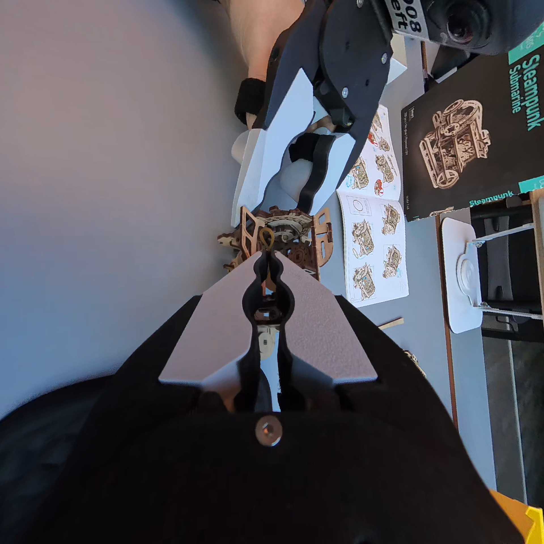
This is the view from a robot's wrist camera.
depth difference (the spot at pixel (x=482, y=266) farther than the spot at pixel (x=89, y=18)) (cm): 97.8
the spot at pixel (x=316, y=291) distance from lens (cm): 9.8
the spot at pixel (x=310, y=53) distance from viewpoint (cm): 13.3
